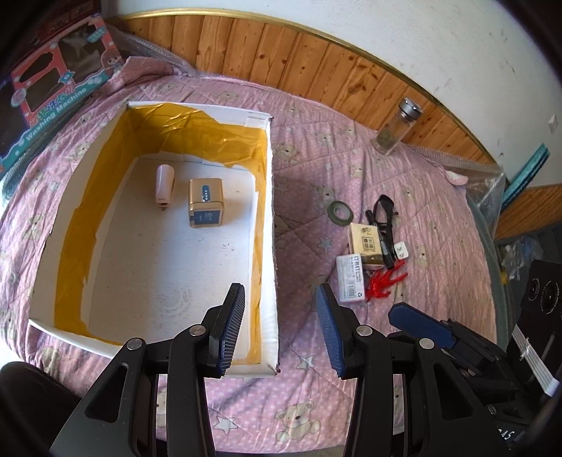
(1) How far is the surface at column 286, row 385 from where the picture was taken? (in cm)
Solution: 22.5 cm
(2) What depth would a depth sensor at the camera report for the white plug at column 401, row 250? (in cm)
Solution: 36.2 cm
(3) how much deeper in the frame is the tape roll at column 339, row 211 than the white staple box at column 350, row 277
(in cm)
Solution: 8.7 cm
